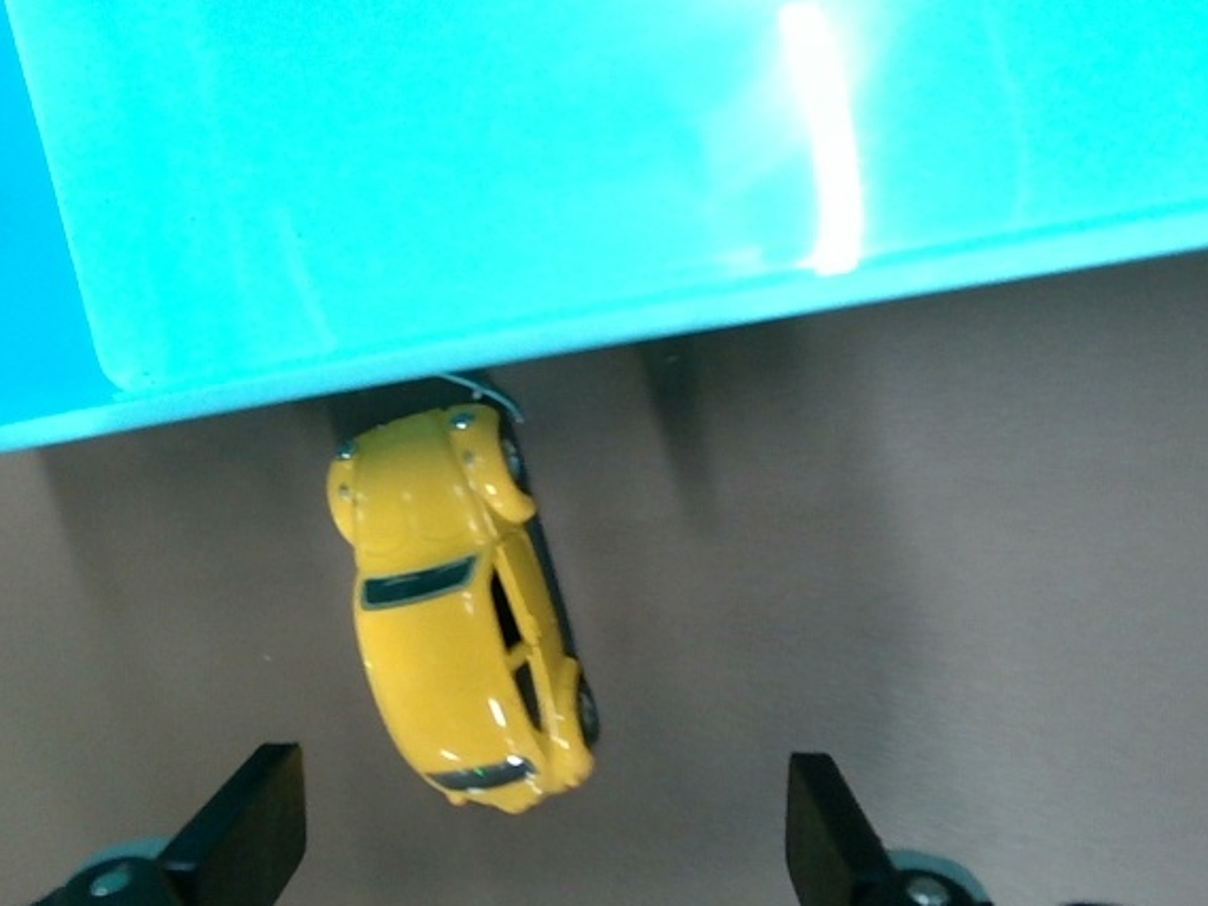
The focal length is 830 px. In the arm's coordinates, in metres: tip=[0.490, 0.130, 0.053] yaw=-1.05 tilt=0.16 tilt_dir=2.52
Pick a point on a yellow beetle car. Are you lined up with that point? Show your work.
Yellow beetle car: pixel (480, 690)
Spot straight below the gripper: (588, 695)
Gap right in the picture ≈ -0.022 m
Gap up in the picture ≈ 0.010 m
Picture right, in the arm's axes = (cos(yaw), sin(yaw)) = (cos(-1.05), sin(-1.05)) = (0.498, -0.867)
Picture up, in the arm's axes = (-sin(yaw), cos(yaw)) = (0.867, 0.498)
Move = gap right · picture right + gap up · picture up = -0.022 · (0.498, -0.867) + 0.010 · (0.867, 0.498) = (-0.002, 0.024) m
Target = tip + move = (0.490, 0.130) + (-0.002, 0.024) = (0.488, 0.154) m
Distance to move = √((-0.002)² + 0.024²) = 0.024 m
Lined up (within 0.02 m)? 0.024 ≥ 0.02, so no
